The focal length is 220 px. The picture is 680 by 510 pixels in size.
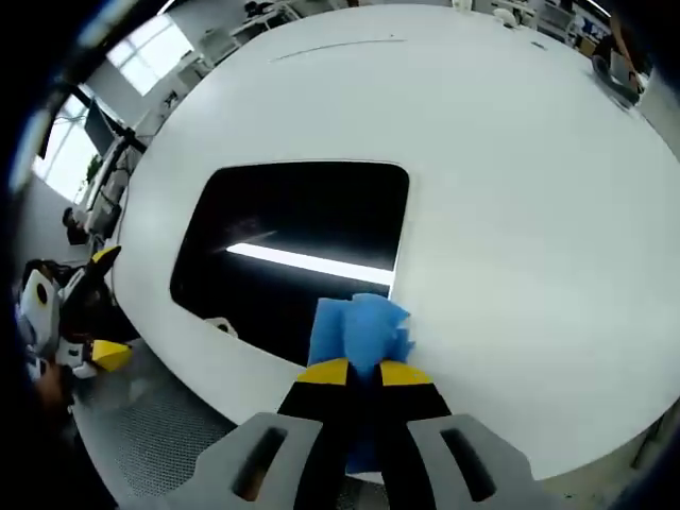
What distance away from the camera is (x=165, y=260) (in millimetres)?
208

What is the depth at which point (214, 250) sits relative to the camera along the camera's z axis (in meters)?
0.182

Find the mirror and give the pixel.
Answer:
(292,244)

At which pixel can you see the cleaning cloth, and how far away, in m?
(358, 328), 0.108 m

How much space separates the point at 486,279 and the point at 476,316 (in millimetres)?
25

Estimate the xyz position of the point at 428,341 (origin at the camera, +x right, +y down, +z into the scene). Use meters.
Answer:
(0.047, 0.051, 0.127)

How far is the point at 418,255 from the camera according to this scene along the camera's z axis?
0.472ft

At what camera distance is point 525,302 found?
11.7 centimetres

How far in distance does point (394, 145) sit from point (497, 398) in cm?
21.3

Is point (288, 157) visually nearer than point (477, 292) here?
No

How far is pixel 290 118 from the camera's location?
220mm

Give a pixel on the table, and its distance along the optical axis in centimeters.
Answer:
[510,214], 13.5 centimeters

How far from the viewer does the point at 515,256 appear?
0.127 meters

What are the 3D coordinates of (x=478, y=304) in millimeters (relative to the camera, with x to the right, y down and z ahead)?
(81, 29, 126)

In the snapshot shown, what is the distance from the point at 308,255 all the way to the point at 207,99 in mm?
537

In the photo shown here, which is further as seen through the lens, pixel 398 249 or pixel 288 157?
pixel 288 157

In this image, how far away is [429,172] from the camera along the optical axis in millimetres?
159

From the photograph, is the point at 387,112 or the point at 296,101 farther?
the point at 296,101

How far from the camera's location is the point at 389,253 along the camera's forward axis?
14.4 cm

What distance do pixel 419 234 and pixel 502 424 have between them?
0.152 metres
